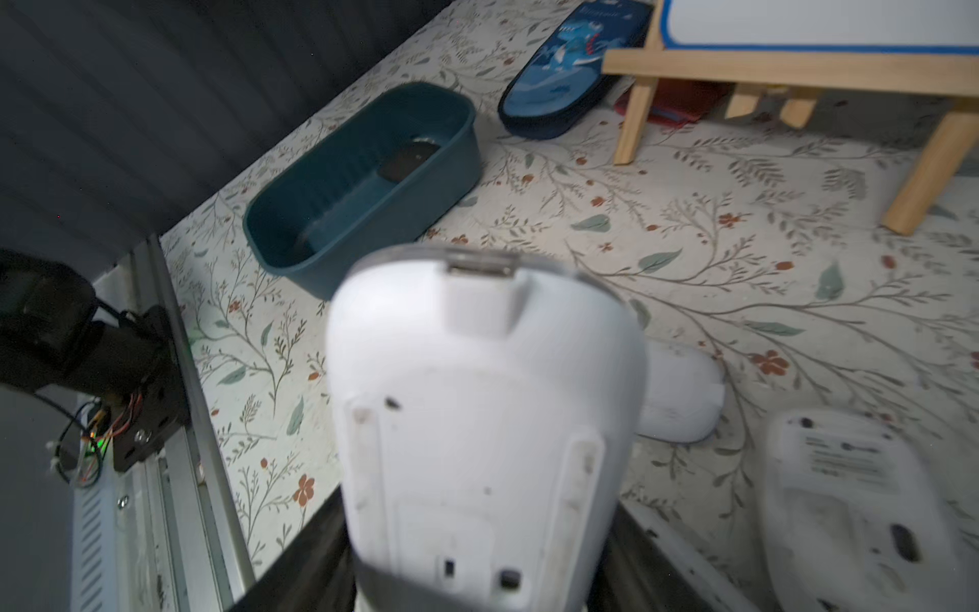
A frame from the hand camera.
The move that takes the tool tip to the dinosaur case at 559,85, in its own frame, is 8.2cm right, 11.4cm up and 33.8cm forward.
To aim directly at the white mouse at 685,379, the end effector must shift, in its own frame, down.
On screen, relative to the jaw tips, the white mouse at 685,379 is higher.
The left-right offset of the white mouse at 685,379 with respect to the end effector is 11.2cm right.
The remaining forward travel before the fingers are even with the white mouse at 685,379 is 8.6cm.
